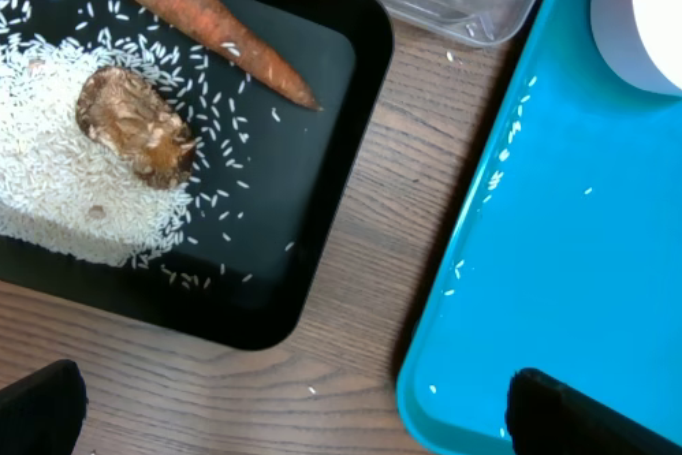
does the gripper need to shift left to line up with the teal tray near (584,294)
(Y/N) N.
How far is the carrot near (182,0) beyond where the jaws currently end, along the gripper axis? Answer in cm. Looks like 17.1 cm.
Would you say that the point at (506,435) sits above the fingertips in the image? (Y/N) N.
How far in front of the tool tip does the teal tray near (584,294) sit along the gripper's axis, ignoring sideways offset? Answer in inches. The teal tray near (584,294) is 6.5 in ahead.
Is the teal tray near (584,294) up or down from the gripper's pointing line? The gripper should go down.
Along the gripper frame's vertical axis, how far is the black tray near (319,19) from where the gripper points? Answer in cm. Shift 6.8 cm up.
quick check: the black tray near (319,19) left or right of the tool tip The answer is right.
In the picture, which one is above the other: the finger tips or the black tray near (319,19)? In the picture, the black tray near (319,19) is above the finger tips.
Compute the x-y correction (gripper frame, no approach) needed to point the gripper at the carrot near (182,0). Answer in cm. Move 5.6 cm left and 7.7 cm up.
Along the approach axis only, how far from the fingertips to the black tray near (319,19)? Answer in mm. Looks like 193 mm.
